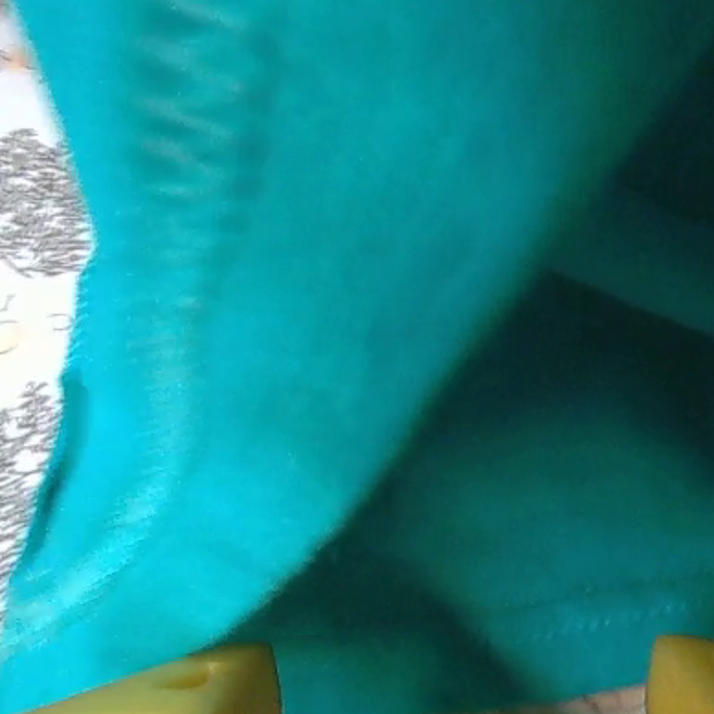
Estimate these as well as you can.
Q1. How far to the left or right of where the gripper is pointing is the teal cloth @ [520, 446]? Round it.
A1. 1 centimetre to the right

Q2. Along the approach vector, what's the offset from the TCP to the teal cloth? Round it.
A2. 4 centimetres

Q3. The teal cloth: how far above or below the gripper axis, as the wrist camera sees it? Round it.
A3. 1 centimetre up

